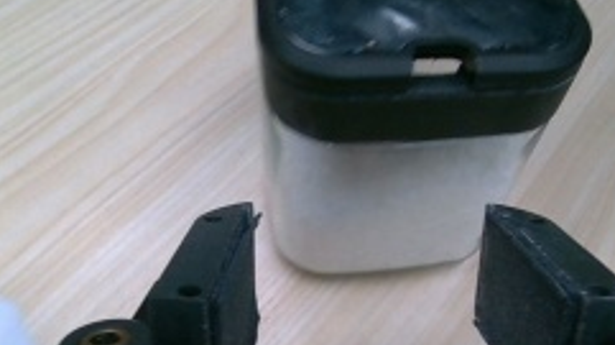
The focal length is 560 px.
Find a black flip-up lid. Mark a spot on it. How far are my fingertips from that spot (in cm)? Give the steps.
Where the fingertips would meet: pixel (381, 260), depth ~ 11.2 cm
Black flip-up lid: pixel (427, 37), depth ~ 11.9 cm
Ahead = object depth - fingertip depth = 11.9 - 11.2 = 0.7 cm
Right of the fingertips ~ 1.1 cm
Down from the fingertips ~ -4.8 cm
Straight-line distance = sqrt(ahead**2 + right**2 + down**2) = sqrt(0.7**2 + 1.1**2 + (-4.8)**2) = 5.0 cm
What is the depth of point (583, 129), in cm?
22.9
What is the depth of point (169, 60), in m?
0.238
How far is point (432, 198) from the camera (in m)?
0.152
